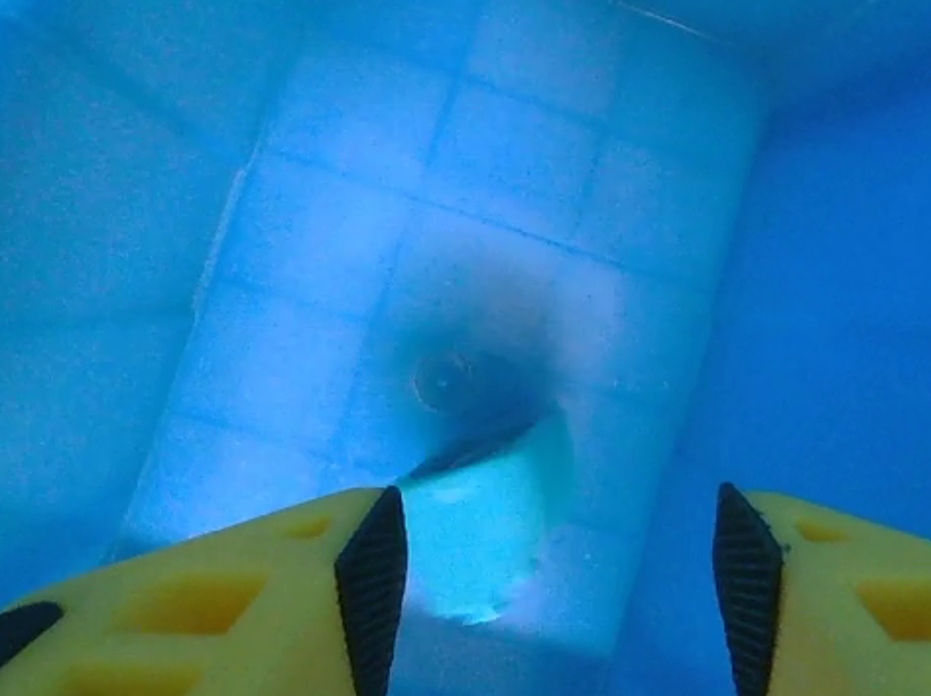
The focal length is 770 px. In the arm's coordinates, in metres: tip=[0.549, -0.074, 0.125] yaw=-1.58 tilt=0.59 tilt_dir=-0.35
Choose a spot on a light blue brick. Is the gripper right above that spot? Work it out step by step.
Light blue brick: pixel (483, 533)
Where the gripper would land: (474, 413)
Offset right in the image ≈ -0.001 m
Offset up in the image ≈ -0.022 m
Image right, in the arm's axes = (cos(yaw), sin(yaw)) = (cos(-1.58), sin(-1.58)) = (-0.009, -1.000)
Image up, in the arm's axes = (-sin(yaw), cos(yaw)) = (1.000, -0.009)
Move = offset right · image right + offset up · image up = -0.001 · (-0.009, -1.000) + (-0.022) · (1.000, -0.009) = (-0.022, 0.001) m
Target = tip + move = (0.549, -0.074) + (-0.022, 0.001) = (0.527, -0.073) m
Distance to move = √((-0.022)² + 0.001²) = 0.022 m
Lined up (within 0.02 m)? 0.022 ≥ 0.02, so no
